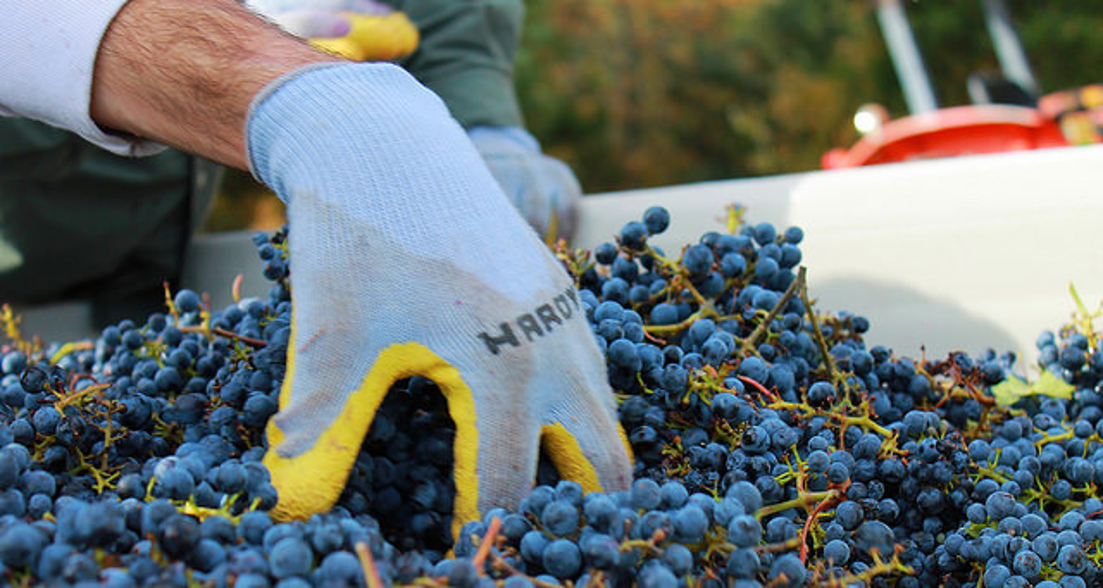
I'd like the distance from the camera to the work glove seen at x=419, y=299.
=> That's 56.4 centimetres.
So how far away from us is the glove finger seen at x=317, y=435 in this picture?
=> That's 54.9 centimetres.
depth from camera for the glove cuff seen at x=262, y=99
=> 59.5 centimetres, roughly.
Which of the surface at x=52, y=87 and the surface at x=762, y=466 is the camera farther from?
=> Probably the surface at x=52, y=87.
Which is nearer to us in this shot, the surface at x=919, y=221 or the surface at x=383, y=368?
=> The surface at x=383, y=368 is the nearer one.
